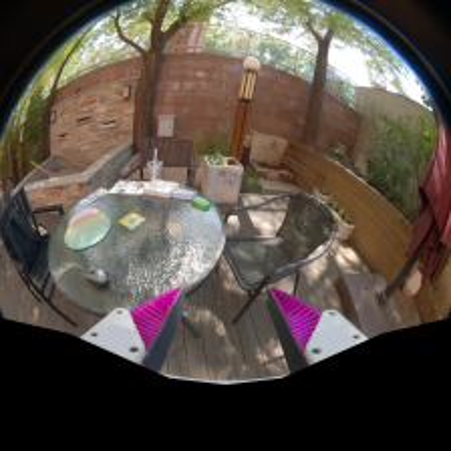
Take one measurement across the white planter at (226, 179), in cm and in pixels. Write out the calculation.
True size ≈ 47.0 cm
Edges: (202, 179), (240, 179)
Apparent size = 240 - 202 = 38 px
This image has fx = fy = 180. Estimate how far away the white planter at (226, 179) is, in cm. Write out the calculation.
Depth = focal length * true size / apparent size = 180 * 47.0 / 38 = 222.6 cm
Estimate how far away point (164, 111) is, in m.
2.84
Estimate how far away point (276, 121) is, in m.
3.32
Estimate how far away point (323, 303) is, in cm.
125.3
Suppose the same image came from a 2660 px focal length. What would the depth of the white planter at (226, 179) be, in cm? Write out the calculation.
Depth = focal length * true size / apparent size = 2660 * 47.0 / 38 = 3290.0 cm
